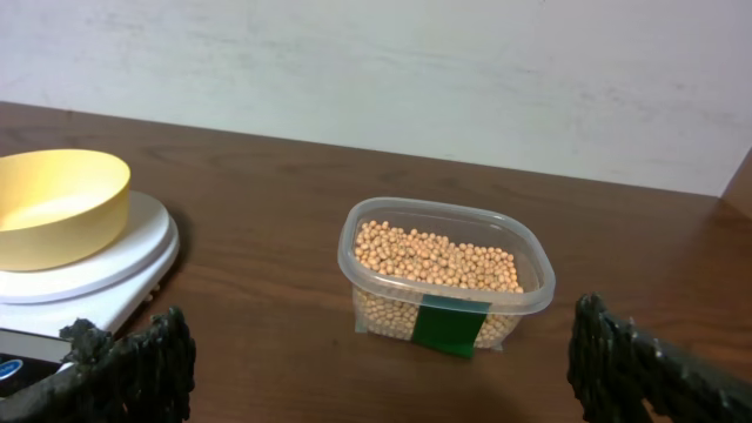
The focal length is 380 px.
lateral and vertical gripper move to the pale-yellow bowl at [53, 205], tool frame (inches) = 10.7 to the left; 2.3 down
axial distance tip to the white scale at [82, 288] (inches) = 5.7
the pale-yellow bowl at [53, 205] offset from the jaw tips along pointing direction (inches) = 8.6
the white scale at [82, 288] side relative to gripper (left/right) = left
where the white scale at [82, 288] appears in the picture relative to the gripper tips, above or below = above
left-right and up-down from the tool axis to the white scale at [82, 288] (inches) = 8.0 to the left; 3.5 down
